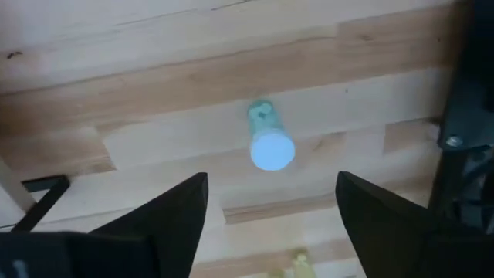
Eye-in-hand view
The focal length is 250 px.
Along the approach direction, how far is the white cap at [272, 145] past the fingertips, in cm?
4.2 centimetres
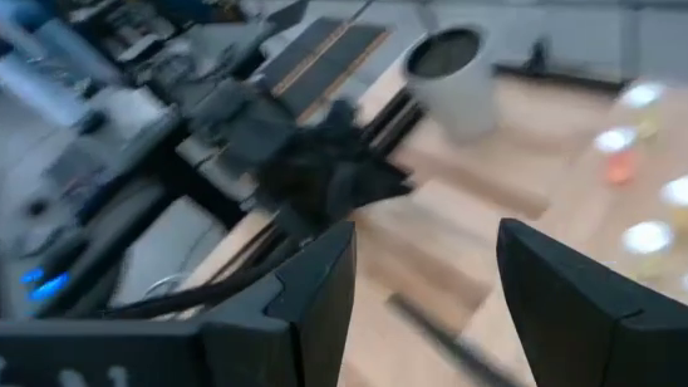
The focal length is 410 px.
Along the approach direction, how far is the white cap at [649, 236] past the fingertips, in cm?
19.6 centimetres
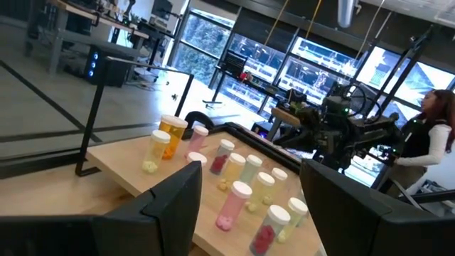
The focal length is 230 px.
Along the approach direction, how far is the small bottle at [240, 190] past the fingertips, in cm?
14.2 centimetres
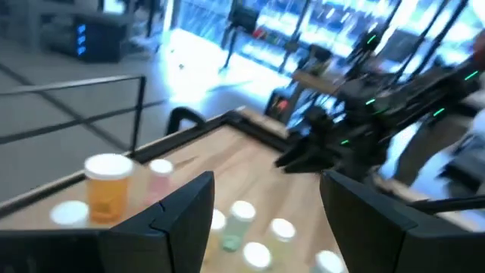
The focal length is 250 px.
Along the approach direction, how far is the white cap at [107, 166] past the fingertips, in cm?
13.7 centimetres
